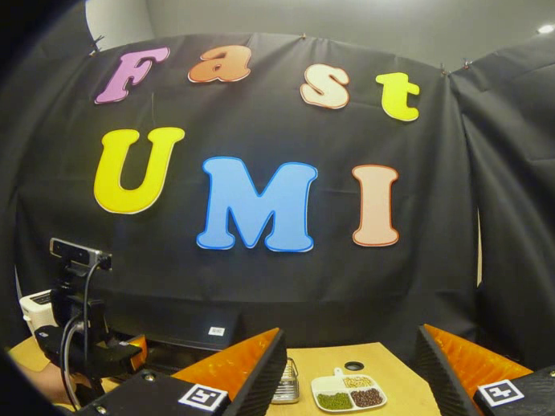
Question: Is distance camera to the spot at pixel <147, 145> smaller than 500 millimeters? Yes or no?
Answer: No

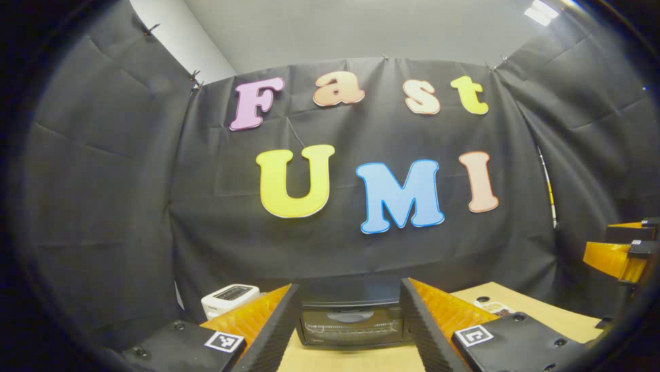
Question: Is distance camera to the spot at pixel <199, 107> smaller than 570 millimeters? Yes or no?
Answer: No

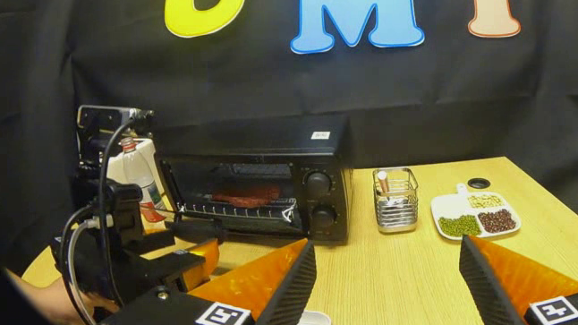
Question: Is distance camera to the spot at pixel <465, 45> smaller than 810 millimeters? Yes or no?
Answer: Yes

